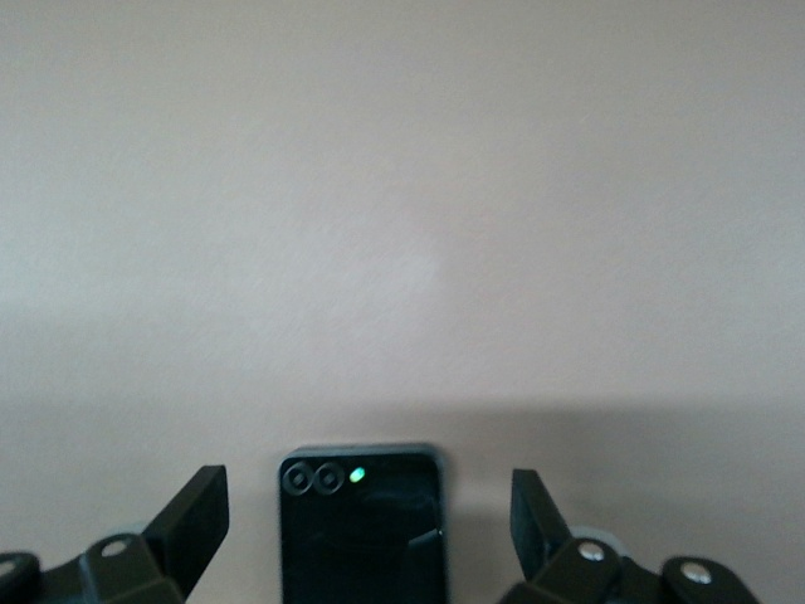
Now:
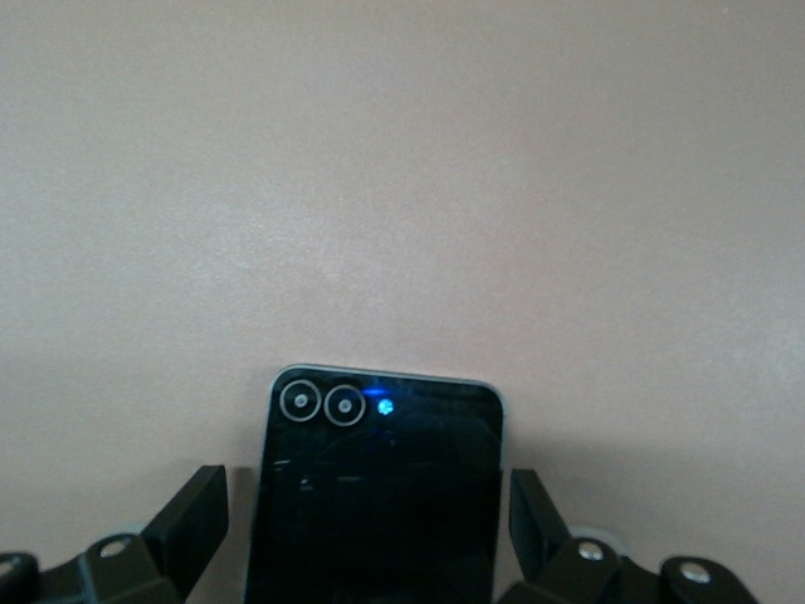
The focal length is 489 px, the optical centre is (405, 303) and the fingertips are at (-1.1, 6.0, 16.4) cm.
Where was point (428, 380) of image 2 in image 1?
[383, 453]
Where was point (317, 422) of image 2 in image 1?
[312, 493]
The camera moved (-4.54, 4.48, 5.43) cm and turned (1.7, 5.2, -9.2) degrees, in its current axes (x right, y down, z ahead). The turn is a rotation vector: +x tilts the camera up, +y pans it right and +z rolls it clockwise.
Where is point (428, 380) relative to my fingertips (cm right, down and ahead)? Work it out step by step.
Match in image 1: (383, 453)
Lens distortion: small
Corrected for the turn = (383, 453) rotated by (-1.7, -5.2, 9.2) degrees = (313, 461)
Parallax in x = 313 − 428 = -115 px
Pixels from centre = 313 − 405 = -92 px
Depth = (focal length × move right − pixels from centre × move ahead) / parallax = (489 × (-4.54) − (-92) × 5.43) / (-115) = (-2220.06 − (-499.56)) / (-115) = -1720.5 / (-115) = 15.0 cm
Right of the camera = (x − centre x) × depth / focal length = (428 − 405) × 15.0 / 489 = 0.7 cm
Down from the camera = (y − centre y) × depth / focal length = (380 − 303) × 15.0 / 489 = 2.4 cm
Offset = (right, down, depth) − fingertips = (0.7, 2.4, 15.0) − (-1.1, 6.0, 16.4) = (1.8, -3.6, -1.4) cm
Would closing now pinch that exact spot? no
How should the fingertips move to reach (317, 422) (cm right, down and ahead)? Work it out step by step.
Match in image 1: (312, 493)
Lens distortion: small
Corrected for the turn = (312, 493) rotated by (-1.7, -5.2, 9.2) degrees = (232, 493)
Parallax in x = 232 − 317 = -85 px
Pixels from centre = 232 − 405 = -173 px
Depth = (focal length × move right − pixels from centre × move ahead) / parallax = (489 × (-4.54) − (-173) × 5.43) / (-85) = (-2220.06 − (-939.39)) / (-85) = -1280.67 / (-85) = 15.1 cm
Right of the camera = (x − centre x) × depth / focal length = (317 − 405) × 15.1 / 489 = -2.7 cm
Down from the camera = (y − centre y) × depth / focal length = (422 − 303) × 15.1 / 489 = 3.7 cm
Offset = (right, down, depth) − fingertips = (-2.7, 3.7, 15.1) − (-1.1, 6.0, 16.4) = (-1.6, -2.3, -1.3) cm
Would closing now pinch that exact spot? no
